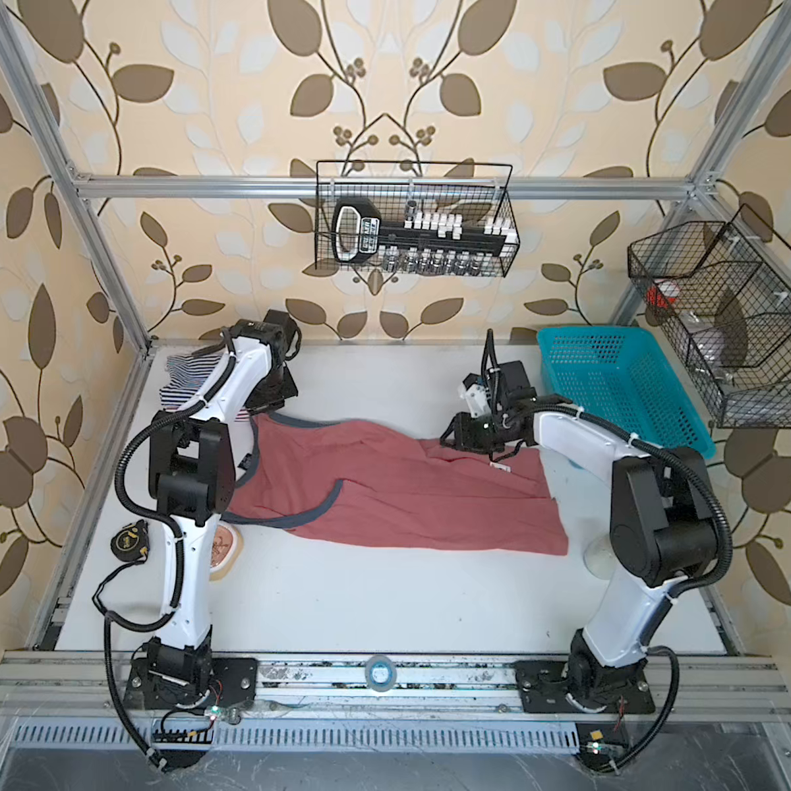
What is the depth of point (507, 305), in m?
1.178
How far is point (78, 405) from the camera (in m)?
1.002
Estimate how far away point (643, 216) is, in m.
1.001
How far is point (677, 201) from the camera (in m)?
0.950
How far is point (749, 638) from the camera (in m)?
0.833
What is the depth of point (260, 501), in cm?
94.7
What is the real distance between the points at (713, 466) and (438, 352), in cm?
59.8
